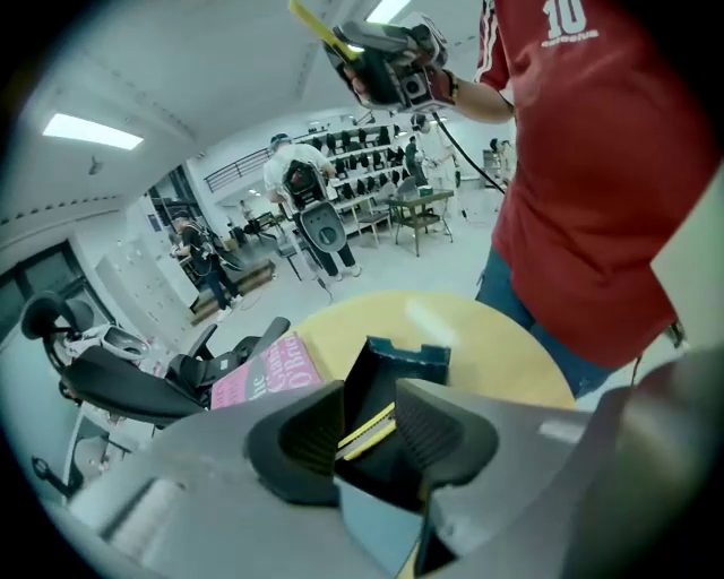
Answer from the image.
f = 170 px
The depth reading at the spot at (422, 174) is 2.5m.
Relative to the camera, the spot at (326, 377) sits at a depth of 0.3m.
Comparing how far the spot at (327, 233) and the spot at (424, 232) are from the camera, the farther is the spot at (424, 232).
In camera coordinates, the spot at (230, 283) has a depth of 2.4m.
